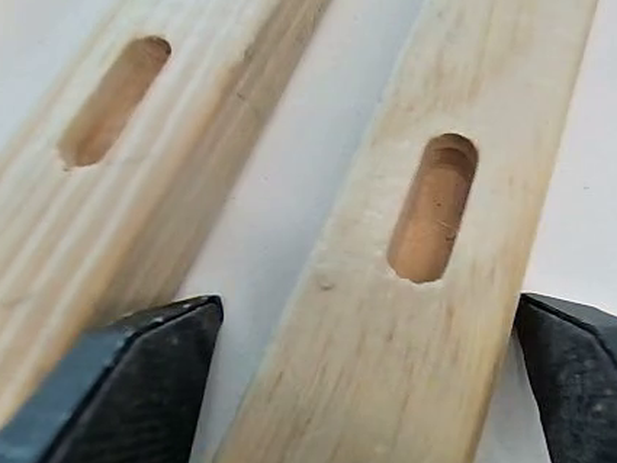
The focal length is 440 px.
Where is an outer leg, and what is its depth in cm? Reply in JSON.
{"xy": [447, 61], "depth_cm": 9.7}
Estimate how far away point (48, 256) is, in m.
0.089
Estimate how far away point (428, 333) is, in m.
0.077
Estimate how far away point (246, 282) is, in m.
0.107
